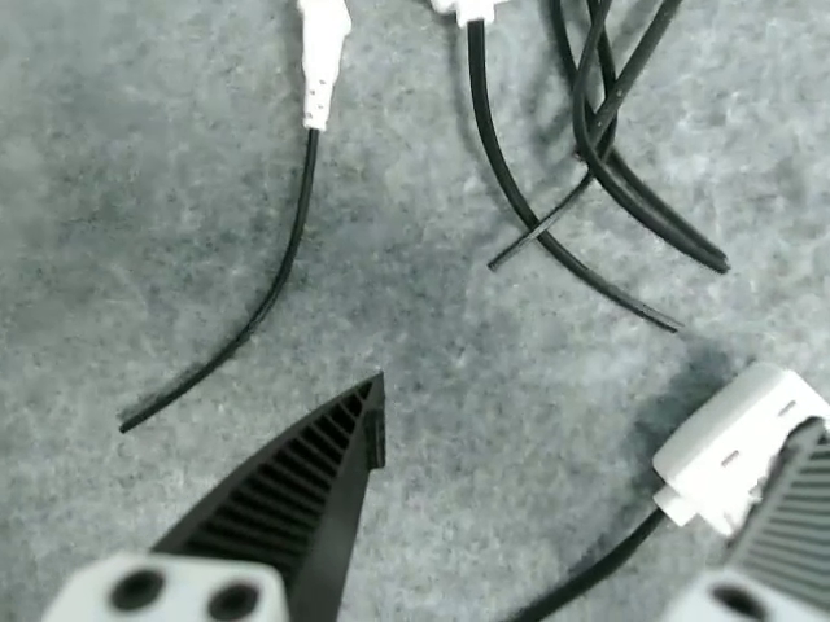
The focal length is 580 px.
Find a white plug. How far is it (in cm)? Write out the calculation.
Pixel: (713, 465)
Edge pixels: (673, 521), (794, 374)
Size in the image = √((794 - 673)² + (521 - 374)²) = 190 px
True size ≈ 5.7 cm
Depth = focal length · true size / size in the image = 580 · 5.7 / 190 = 17.4 cm
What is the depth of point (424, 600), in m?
0.200
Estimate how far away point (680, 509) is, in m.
0.178
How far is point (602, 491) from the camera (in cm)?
19.4
